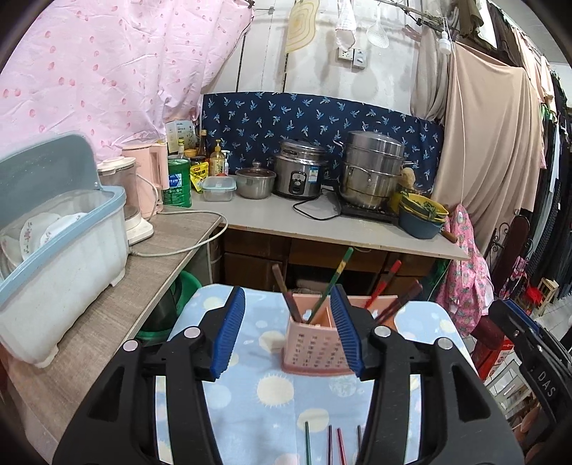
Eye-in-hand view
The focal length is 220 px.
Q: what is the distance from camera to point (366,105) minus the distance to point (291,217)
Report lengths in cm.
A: 16.2 centimetres
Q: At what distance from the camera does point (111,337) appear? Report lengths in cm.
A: 25.3 centimetres
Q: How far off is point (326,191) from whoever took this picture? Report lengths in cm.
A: 122.2 centimetres
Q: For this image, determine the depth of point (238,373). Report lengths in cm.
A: 31.8 centimetres
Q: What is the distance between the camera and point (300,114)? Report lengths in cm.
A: 107.3 centimetres
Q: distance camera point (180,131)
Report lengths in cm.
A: 97.0 centimetres
